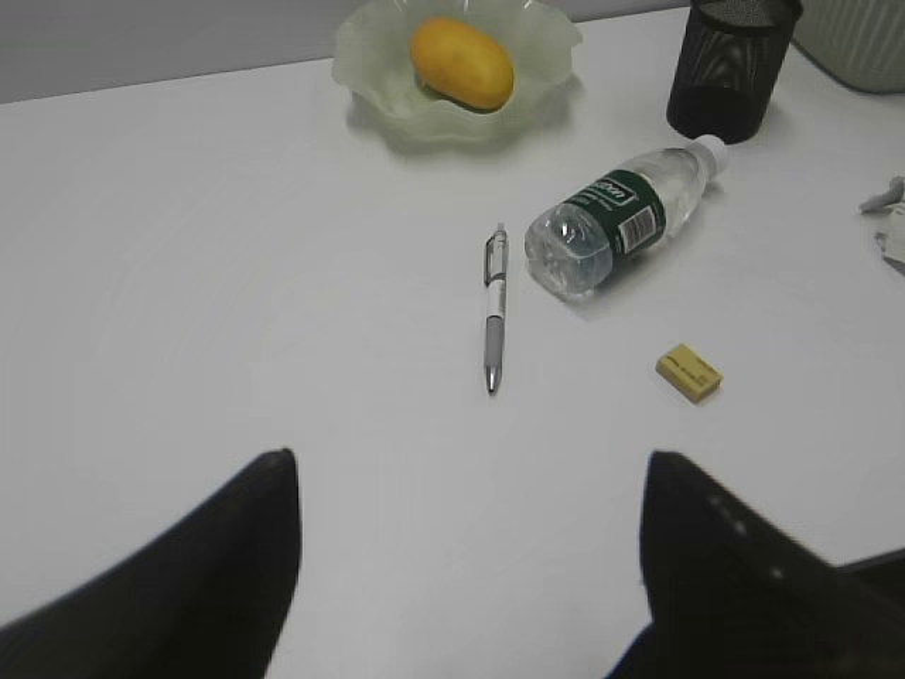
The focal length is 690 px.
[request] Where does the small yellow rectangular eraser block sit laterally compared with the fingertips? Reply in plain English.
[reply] 13.5 centimeters right, approximately.
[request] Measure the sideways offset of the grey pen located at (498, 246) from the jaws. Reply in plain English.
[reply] 2.7 centimeters right.
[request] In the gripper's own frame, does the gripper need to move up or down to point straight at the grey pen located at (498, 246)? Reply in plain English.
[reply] You'd move down.
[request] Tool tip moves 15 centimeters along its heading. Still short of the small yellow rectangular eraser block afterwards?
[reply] Yep.
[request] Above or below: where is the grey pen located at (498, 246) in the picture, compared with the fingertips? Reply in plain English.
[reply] The grey pen located at (498, 246) appears above the fingertips in the picture.
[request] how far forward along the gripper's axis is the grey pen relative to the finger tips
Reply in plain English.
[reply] About 37.6 centimeters, forward only.
